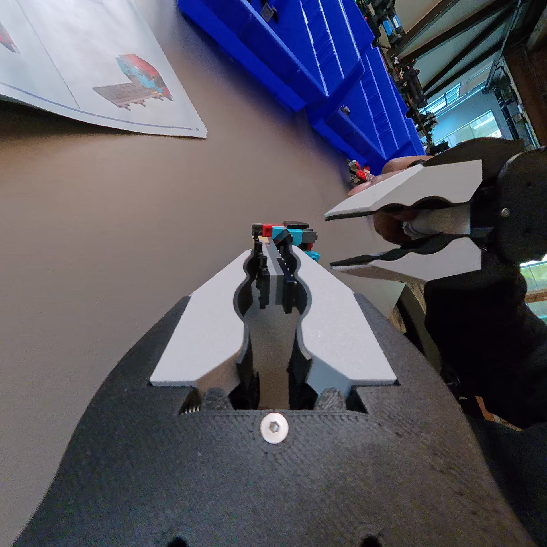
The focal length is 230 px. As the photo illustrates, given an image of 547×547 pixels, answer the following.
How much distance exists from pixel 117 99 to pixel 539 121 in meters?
8.165

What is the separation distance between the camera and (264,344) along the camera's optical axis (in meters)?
0.185

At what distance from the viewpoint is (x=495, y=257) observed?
0.157m

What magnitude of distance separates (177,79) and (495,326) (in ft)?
1.389

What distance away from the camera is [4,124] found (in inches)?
4.47

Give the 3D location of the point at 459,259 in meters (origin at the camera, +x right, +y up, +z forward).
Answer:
(0.123, 0.009, 0.153)

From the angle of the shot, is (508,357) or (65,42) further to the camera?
(508,357)

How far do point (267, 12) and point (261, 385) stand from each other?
54.0cm

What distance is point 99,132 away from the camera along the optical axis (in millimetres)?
144

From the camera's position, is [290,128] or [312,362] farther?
[290,128]

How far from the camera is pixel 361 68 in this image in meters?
0.309

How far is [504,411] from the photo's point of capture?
1.004 feet

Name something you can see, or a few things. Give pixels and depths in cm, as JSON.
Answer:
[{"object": "table", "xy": [103, 237], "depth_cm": 12.9}, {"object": "lego model", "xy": [276, 260], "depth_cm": 12.3}]

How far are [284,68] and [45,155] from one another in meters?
0.280

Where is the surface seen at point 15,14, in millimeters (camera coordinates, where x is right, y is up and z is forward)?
(-141, 141, 125)

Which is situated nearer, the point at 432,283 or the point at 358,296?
the point at 358,296

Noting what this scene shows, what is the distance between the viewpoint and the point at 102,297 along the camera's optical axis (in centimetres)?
12.1

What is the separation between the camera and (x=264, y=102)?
302mm
